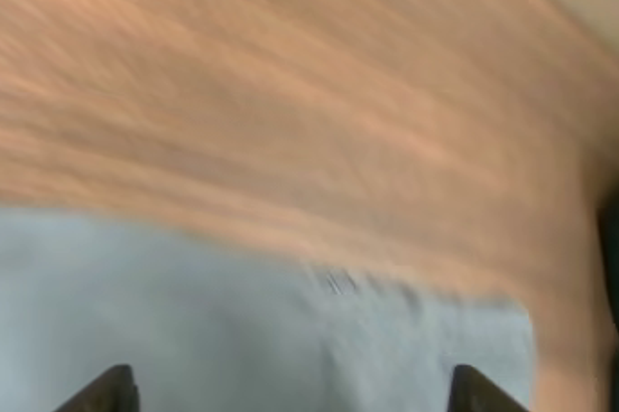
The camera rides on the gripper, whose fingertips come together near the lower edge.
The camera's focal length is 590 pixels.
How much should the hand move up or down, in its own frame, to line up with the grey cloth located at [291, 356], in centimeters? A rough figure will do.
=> 11 down
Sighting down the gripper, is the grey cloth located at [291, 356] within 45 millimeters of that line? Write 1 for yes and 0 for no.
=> 0
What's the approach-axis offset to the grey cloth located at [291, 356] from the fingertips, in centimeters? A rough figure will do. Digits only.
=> 13
